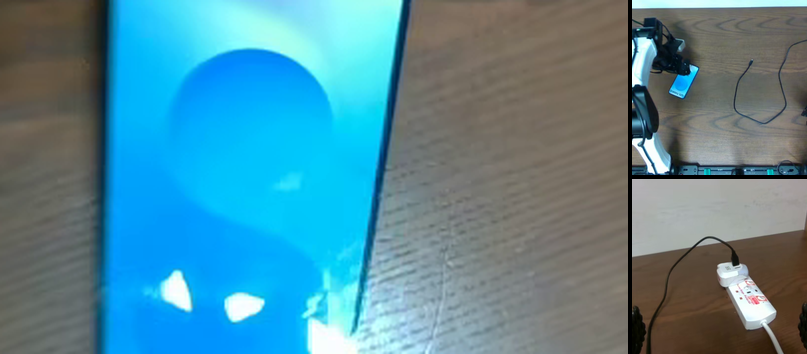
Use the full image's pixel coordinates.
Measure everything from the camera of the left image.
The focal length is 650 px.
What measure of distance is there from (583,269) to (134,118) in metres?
0.153

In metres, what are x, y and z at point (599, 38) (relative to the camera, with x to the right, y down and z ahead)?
(0.084, -0.040, 0.195)

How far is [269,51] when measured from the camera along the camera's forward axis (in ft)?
0.531

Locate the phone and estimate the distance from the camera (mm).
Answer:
(251, 195), 171 mm

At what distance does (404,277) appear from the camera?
0.201m

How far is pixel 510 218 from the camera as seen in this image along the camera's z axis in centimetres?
20.4

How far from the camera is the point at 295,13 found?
0.528ft

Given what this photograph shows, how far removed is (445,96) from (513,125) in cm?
2.4

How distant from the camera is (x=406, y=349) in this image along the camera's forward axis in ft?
0.685

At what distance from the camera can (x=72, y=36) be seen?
0.522 feet

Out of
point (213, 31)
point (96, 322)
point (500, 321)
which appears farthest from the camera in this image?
point (500, 321)

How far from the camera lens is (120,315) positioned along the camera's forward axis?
0.172m

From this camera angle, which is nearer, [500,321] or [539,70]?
[539,70]

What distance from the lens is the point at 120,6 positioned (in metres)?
0.151

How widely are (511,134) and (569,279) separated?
0.057 meters

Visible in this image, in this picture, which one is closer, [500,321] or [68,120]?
[68,120]

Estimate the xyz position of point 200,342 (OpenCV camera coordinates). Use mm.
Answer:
(-32, 47, 179)
